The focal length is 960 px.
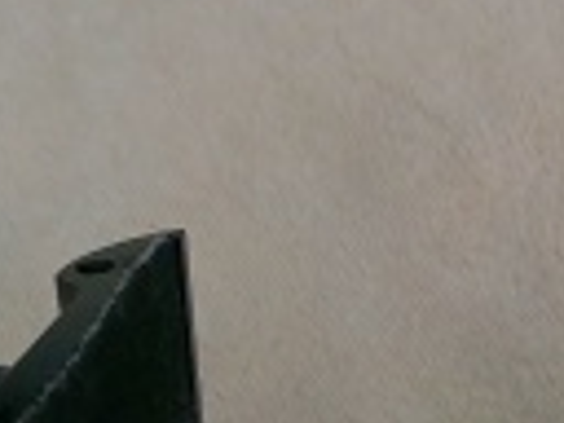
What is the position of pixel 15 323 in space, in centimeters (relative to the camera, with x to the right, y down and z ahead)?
(-4.8, 2.1, 18.6)

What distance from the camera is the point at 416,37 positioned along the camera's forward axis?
0.216 meters

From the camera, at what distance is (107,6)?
230 mm

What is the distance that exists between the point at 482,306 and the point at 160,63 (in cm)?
9.0

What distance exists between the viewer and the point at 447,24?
0.712ft

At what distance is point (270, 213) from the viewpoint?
19.4 cm

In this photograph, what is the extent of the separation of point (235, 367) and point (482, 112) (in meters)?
0.076

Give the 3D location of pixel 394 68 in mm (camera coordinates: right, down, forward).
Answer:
(25, -31, 211)

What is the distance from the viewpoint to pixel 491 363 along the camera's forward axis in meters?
0.172

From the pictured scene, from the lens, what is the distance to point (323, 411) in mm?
170

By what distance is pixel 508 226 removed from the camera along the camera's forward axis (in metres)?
0.188

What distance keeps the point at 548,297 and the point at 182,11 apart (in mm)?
107

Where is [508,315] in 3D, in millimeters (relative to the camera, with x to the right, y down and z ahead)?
(43, 20, 177)

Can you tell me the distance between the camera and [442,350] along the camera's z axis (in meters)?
0.175

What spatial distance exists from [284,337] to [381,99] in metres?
0.059

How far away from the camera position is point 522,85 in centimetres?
20.6
